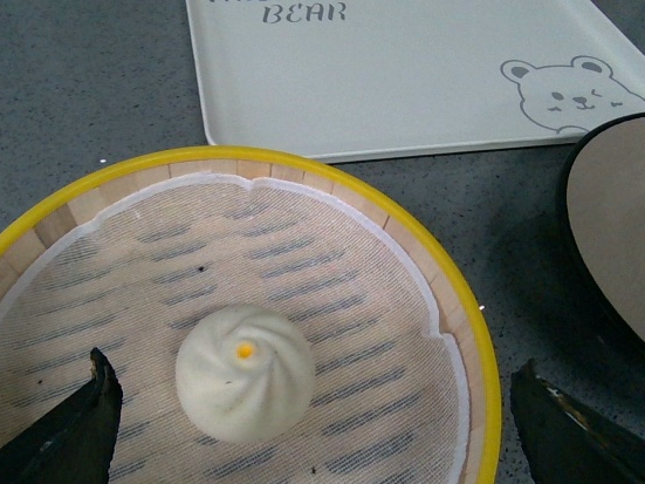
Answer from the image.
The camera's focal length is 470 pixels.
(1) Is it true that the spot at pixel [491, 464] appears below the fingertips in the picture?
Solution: yes
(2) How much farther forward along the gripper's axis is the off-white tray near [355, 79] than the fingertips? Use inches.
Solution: 13.1 inches
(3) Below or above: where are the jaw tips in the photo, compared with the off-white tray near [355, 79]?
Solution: below
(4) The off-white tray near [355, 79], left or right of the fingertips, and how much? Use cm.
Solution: 6.0 centimetres right
